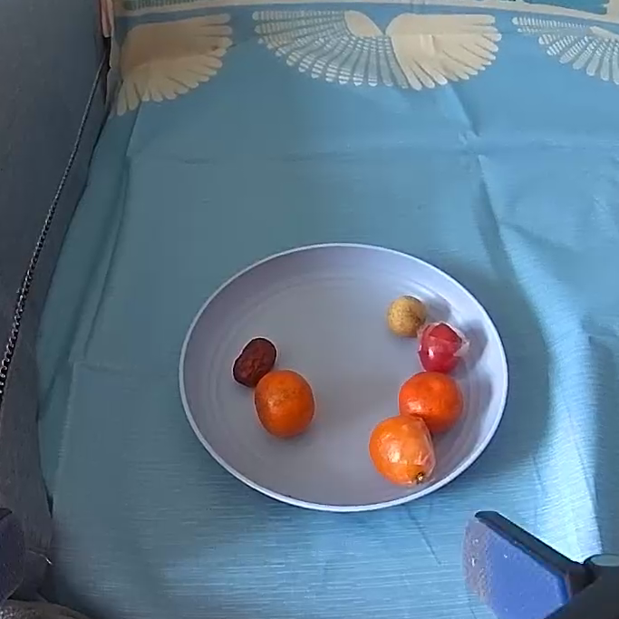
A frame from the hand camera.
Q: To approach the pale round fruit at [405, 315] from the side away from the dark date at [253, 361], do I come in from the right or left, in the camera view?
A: Right.
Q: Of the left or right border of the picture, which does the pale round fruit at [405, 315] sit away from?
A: Left.
